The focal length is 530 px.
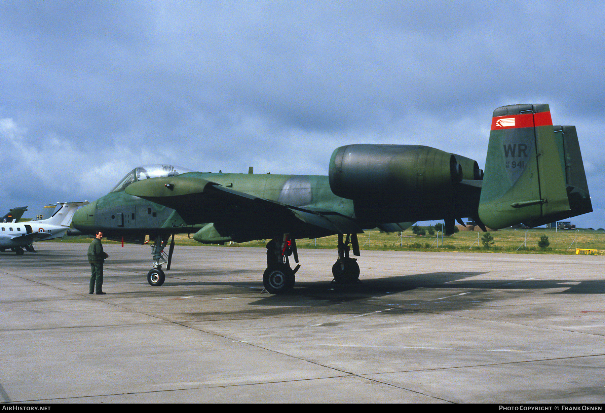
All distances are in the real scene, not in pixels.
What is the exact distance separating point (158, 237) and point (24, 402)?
1156cm

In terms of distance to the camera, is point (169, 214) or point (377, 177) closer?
point (377, 177)

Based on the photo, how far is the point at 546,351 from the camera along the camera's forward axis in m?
7.43

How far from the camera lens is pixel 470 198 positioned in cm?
1382

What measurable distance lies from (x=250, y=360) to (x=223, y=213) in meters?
7.49

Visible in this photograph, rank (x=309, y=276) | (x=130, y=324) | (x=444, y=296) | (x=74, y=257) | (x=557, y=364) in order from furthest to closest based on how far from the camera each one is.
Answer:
1. (x=74, y=257)
2. (x=309, y=276)
3. (x=444, y=296)
4. (x=130, y=324)
5. (x=557, y=364)

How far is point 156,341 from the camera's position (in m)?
8.28

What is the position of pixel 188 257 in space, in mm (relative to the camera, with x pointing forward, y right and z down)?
(35844, -7678, 3410)

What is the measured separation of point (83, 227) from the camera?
16.9 metres

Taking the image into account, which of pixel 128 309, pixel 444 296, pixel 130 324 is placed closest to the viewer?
pixel 130 324

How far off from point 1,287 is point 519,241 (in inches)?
2728

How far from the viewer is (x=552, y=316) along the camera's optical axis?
1062 cm

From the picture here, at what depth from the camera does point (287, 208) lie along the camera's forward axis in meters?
13.8

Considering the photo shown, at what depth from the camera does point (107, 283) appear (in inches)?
743

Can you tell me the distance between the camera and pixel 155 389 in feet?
18.5

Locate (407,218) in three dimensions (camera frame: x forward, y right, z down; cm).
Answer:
(1502, 294, 35)

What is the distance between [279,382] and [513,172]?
368 inches

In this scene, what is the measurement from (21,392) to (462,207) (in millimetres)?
11206

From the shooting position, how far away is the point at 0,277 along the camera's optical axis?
21.1 metres

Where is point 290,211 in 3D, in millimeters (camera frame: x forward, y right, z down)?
(13914, -324, 123)

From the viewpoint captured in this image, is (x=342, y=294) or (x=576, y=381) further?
(x=342, y=294)

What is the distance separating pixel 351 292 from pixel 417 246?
122 feet

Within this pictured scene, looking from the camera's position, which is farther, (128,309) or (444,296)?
(444,296)
